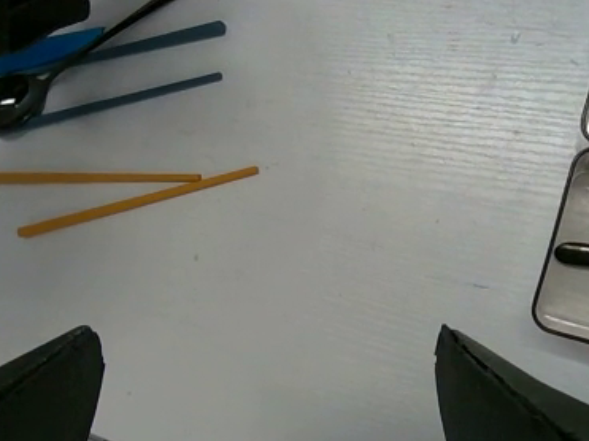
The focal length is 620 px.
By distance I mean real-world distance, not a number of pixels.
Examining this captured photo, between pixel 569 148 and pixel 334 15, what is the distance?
0.149m

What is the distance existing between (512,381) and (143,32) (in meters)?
0.367

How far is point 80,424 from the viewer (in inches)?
5.20

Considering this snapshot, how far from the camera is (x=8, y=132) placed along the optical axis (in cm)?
45.1

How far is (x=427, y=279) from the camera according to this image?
0.333 meters

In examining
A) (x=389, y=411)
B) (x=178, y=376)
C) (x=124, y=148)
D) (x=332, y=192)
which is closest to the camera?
(x=389, y=411)

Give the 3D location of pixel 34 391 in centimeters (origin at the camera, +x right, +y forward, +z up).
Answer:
(-4.6, 10.8, -3.0)

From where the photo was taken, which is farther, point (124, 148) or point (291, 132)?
point (124, 148)

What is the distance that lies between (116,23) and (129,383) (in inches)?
9.38

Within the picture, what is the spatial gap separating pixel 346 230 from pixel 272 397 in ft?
0.355

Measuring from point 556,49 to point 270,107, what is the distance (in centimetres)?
15.7

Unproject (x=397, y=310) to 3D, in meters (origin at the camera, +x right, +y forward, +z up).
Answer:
(0.056, 0.338, -0.049)

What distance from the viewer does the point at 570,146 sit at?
1.021 feet

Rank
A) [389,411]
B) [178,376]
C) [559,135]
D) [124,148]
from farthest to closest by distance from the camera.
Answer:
1. [124,148]
2. [178,376]
3. [389,411]
4. [559,135]

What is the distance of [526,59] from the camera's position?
1.057 ft

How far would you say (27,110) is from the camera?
43.3 cm

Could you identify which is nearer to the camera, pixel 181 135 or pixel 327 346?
pixel 327 346

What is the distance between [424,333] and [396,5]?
0.591 feet

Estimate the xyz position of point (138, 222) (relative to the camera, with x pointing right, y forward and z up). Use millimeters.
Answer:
(-101, 405, -2)

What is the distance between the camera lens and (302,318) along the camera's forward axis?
1.176ft

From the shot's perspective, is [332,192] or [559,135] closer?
[559,135]

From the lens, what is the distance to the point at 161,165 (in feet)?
1.318

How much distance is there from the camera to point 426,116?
339 mm
